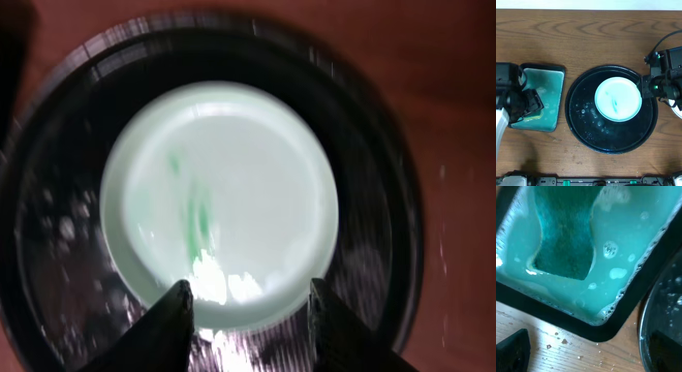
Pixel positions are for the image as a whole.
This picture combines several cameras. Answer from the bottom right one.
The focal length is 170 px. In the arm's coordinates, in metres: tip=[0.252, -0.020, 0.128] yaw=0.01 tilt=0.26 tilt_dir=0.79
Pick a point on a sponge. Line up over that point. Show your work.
Sponge: pixel (565, 232)
Where the gripper would land: (570, 278)
Error right in the image ≈ -0.006 m
Error up in the image ≈ 0.058 m
Image right, in the arm's axes = (cos(yaw), sin(yaw)) = (cos(0.01), sin(0.01)) = (1.000, 0.010)
Image up, in the arm's axes = (-sin(yaw), cos(yaw)) = (-0.010, 1.000)
Move = error right × image right + error up × image up = -0.006 × (1.000, 0.010) + 0.058 × (-0.010, 1.000) = (-0.007, 0.058) m
Goal = tip + move = (0.252, -0.020) + (-0.007, 0.058) = (0.245, 0.038) m
Distance to move = √((-0.007)² + 0.058²) = 0.058 m
Lined up already (within 0.02 m)? 0.058 ≥ 0.02, so no
